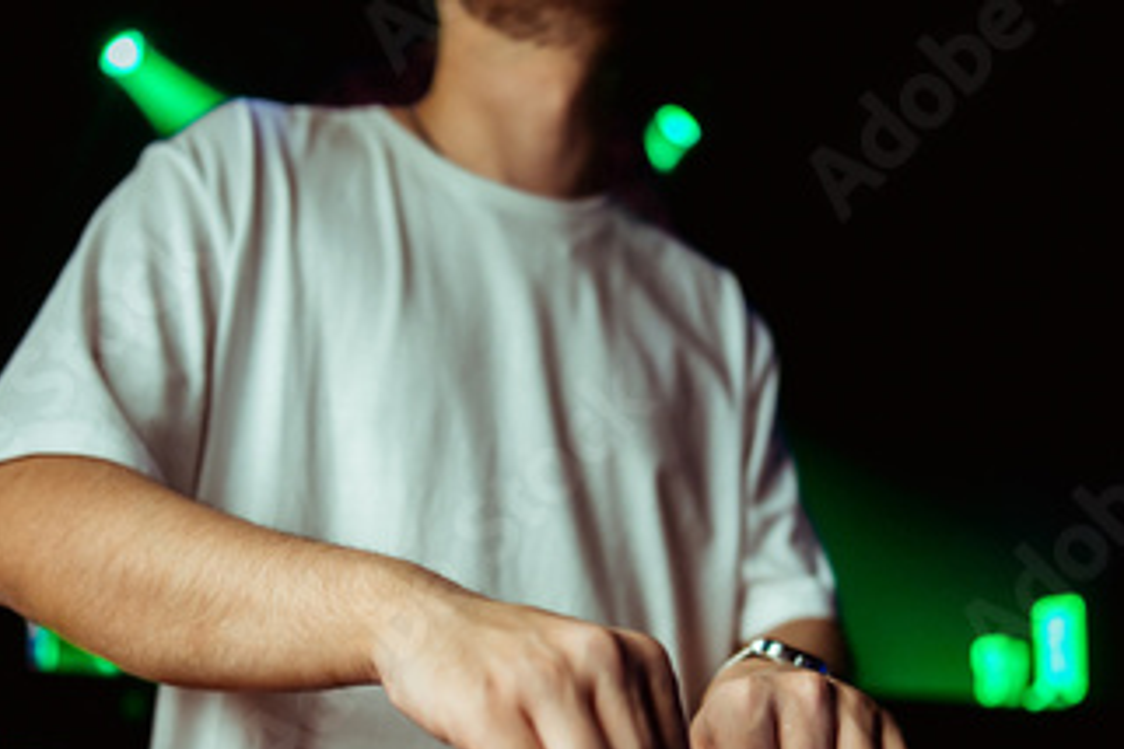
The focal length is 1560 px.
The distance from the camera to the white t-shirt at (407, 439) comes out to 0.921 m.
